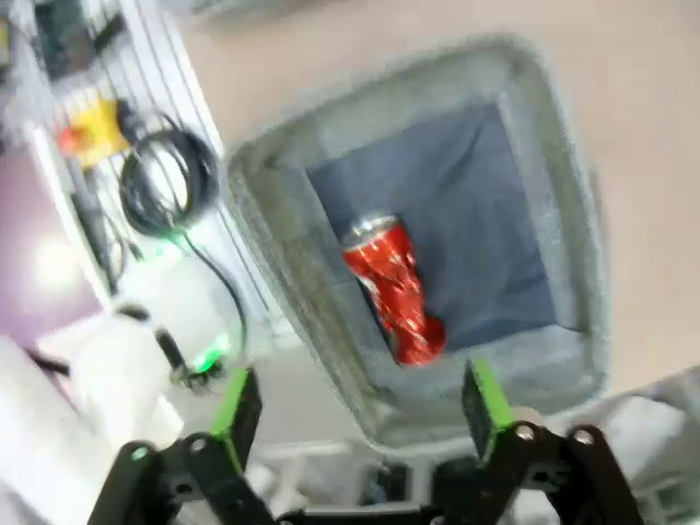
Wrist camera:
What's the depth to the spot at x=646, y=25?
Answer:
Approximately 20.9 centimetres
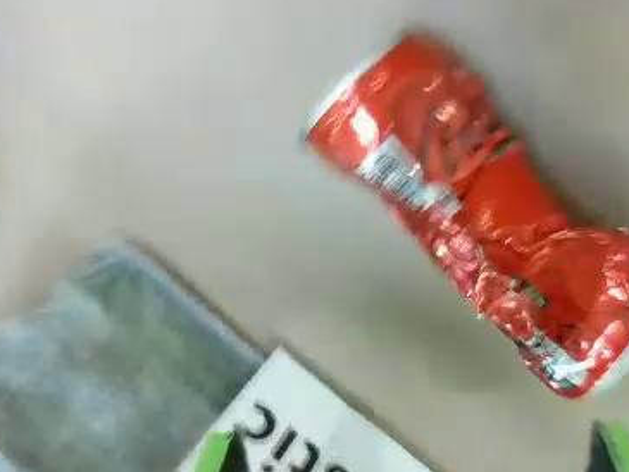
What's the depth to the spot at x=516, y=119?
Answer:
Approximately 20.2 centimetres
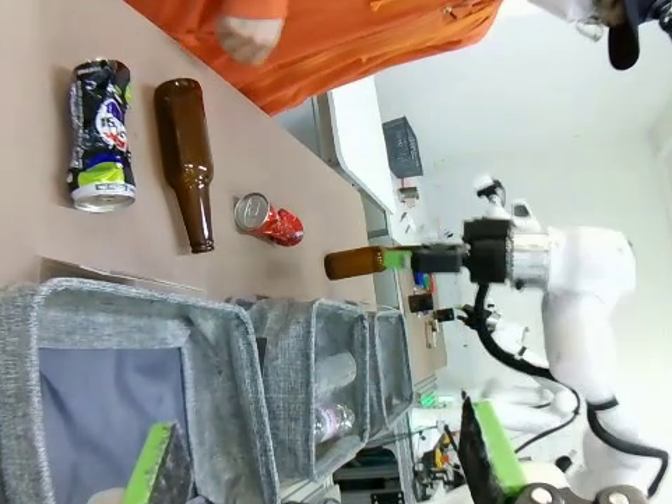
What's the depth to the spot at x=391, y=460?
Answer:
Approximately 218.6 centimetres
